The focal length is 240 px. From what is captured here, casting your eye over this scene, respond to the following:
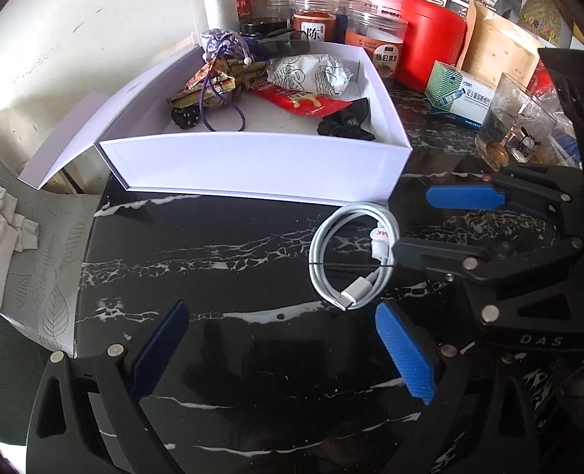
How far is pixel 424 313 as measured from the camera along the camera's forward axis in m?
0.136

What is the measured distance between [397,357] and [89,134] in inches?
11.69

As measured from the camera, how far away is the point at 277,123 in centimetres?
21.7

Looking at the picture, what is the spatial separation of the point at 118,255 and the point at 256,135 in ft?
0.457

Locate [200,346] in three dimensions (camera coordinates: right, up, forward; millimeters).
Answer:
(-54, -66, 125)

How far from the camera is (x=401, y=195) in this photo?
181mm

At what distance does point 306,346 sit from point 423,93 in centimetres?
37.4

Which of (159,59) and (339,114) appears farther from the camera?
(159,59)

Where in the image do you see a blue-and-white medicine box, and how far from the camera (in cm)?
(457, 96), 21.7 cm

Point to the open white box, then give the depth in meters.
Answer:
[256, 162], 0.144 meters

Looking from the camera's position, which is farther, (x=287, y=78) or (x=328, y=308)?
(x=287, y=78)

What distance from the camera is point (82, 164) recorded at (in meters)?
0.503

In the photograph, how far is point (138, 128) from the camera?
173 millimetres

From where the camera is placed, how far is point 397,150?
0.122 meters

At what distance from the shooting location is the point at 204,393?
0.364 feet

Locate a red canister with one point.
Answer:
[430, 45]

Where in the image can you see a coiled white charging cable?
(348, 259)

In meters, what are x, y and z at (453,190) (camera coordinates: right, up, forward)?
(0.111, 0.031, 0.134)

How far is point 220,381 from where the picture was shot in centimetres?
11.5

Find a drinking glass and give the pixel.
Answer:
[516,123]

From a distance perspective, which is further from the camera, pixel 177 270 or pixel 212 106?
pixel 212 106

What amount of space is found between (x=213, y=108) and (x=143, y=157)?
0.119m
